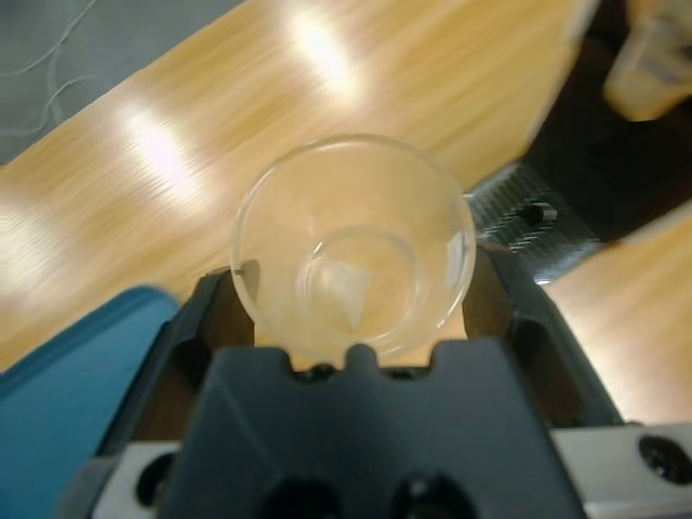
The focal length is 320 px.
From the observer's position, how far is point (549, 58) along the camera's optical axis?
27.7 centimetres

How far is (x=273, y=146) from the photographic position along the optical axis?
11.69 inches

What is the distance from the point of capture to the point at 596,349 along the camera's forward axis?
8.84 inches

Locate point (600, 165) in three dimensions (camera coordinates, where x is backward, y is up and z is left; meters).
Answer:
(-0.179, 0.064, -0.139)

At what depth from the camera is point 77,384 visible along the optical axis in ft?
0.89

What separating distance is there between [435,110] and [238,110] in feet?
0.61

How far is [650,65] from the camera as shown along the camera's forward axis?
100 mm

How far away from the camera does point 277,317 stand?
0.336 feet

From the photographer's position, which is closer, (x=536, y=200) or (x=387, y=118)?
(x=536, y=200)

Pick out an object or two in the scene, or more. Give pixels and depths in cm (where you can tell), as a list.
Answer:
- drip tray (530, 211): 22.6 cm
- tumbler (356, 243)

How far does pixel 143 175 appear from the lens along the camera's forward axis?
1.019ft

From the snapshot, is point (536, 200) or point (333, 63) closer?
point (536, 200)

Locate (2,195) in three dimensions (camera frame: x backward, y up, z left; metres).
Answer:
(-0.333, 0.092, 0.380)

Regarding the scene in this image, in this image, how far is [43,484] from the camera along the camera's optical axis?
0.842 feet

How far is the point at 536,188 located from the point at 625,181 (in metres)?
0.06

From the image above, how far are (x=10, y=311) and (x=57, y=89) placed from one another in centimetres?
174.5

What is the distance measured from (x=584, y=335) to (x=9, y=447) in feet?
1.58

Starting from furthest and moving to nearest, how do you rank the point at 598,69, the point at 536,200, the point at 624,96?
the point at 536,200 > the point at 598,69 > the point at 624,96
